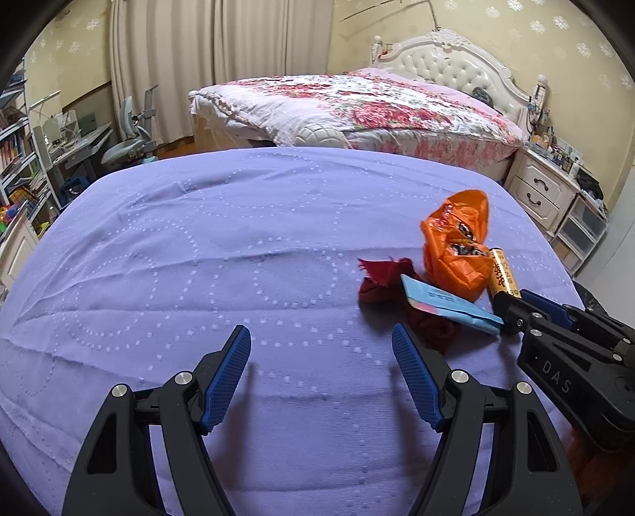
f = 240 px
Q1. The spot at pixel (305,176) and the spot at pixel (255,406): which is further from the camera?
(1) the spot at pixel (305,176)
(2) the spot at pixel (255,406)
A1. 1

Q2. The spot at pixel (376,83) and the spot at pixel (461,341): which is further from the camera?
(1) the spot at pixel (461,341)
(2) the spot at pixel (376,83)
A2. 2

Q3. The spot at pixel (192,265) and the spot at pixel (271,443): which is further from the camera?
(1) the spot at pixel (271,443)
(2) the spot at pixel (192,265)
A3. 2

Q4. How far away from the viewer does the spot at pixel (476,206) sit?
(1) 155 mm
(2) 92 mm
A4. 1

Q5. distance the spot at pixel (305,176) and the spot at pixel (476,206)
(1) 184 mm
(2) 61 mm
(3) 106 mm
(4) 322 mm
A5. 1

